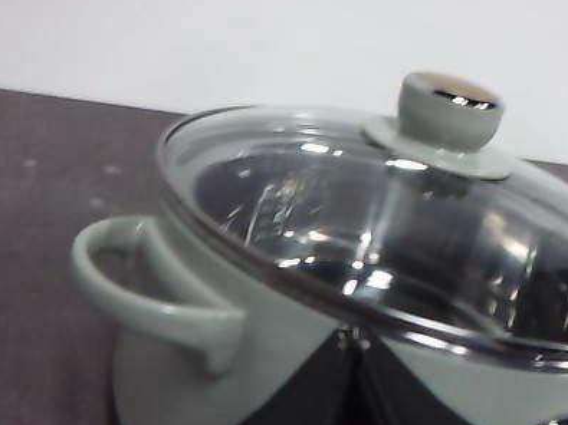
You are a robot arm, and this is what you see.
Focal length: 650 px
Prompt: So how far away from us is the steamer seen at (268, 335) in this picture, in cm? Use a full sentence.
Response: The steamer seen at (268, 335) is at a depth of 21.3 centimetres.

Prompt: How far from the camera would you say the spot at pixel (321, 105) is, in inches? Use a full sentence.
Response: The camera sees the spot at pixel (321, 105) at a depth of 33.2 inches.

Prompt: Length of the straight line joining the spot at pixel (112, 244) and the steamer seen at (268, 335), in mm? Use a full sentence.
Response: A string stretched from the spot at pixel (112, 244) to the steamer seen at (268, 335) would measure 76 millimetres.

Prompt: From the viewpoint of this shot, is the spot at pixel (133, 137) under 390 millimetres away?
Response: No.

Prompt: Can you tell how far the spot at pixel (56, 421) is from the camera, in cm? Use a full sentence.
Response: The camera is separated from the spot at pixel (56, 421) by 32.3 centimetres.

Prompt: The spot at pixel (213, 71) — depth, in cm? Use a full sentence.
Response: The spot at pixel (213, 71) lies at roughly 78.6 centimetres from the camera.

